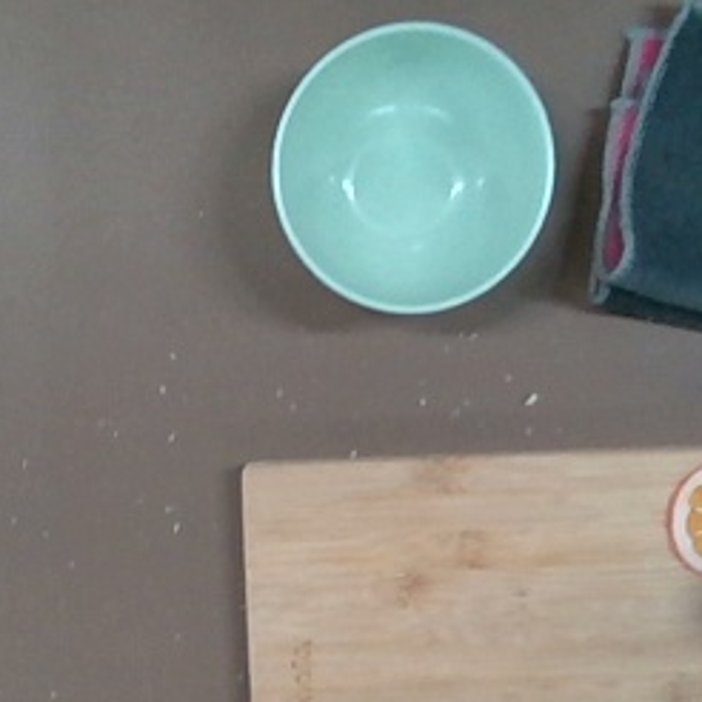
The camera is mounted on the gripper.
Prompt: Looking at the picture, what's the actual width of the green bowl? Measure in cm.
Response: approx. 12.0 cm

Prompt: Please report the distance between the lens and the green bowl. Measure in cm.
Response: approx. 50.7 cm

